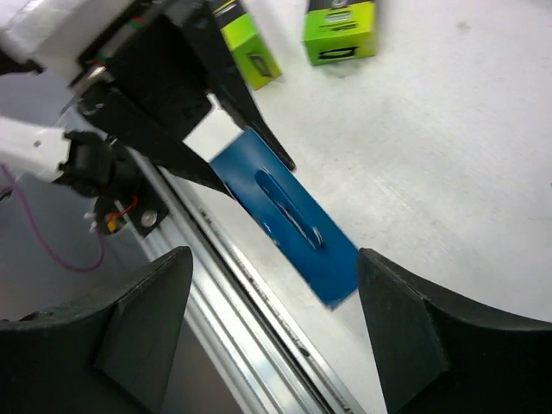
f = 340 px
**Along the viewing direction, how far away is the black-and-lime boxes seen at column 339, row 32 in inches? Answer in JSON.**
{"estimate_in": 18}

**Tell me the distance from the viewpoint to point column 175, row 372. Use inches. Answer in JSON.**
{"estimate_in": 19}

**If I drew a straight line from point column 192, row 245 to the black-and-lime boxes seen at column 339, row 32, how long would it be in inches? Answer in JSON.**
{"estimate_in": 15}

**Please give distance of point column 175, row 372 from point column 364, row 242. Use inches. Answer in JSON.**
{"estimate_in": 13}

